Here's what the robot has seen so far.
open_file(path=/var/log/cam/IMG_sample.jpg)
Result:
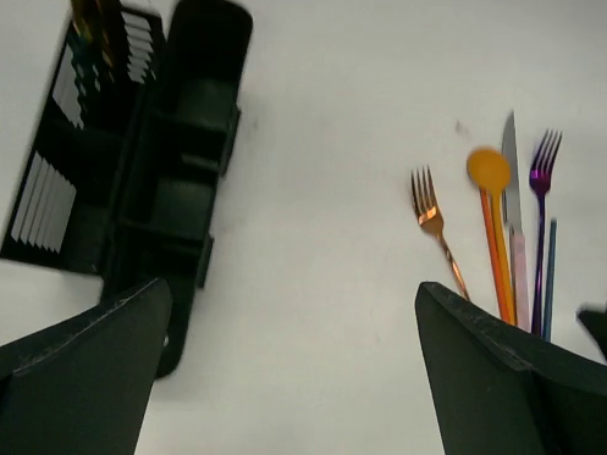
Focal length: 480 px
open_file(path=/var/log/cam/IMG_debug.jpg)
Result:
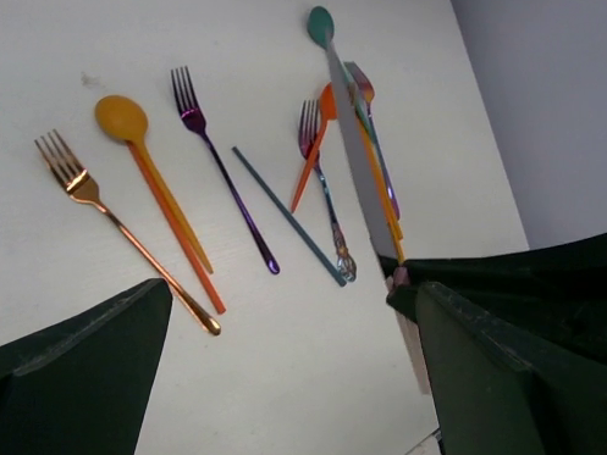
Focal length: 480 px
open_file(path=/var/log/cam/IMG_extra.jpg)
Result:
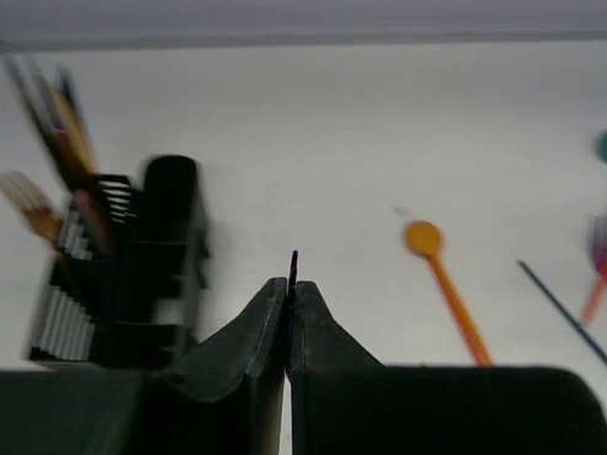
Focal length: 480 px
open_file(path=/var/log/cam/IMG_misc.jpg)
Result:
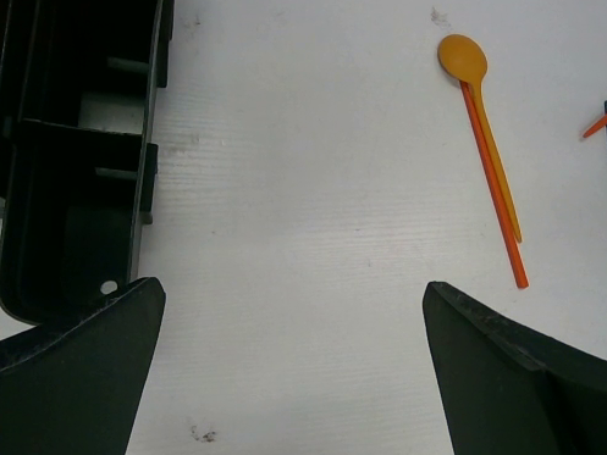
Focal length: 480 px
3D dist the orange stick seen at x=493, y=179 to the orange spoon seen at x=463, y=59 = 99 mm
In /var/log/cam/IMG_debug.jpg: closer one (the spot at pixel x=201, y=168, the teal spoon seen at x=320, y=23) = the spot at pixel x=201, y=168
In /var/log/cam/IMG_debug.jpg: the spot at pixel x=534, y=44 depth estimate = 749 mm
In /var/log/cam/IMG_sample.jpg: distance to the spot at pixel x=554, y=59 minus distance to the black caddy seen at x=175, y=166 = 109 mm
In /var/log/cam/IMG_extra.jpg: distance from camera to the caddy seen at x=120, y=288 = 370 mm
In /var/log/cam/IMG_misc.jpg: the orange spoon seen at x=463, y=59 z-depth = 377 mm
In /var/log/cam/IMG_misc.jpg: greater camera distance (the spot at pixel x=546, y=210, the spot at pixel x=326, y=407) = the spot at pixel x=546, y=210
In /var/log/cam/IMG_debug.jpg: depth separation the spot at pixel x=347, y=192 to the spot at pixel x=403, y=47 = 128 mm
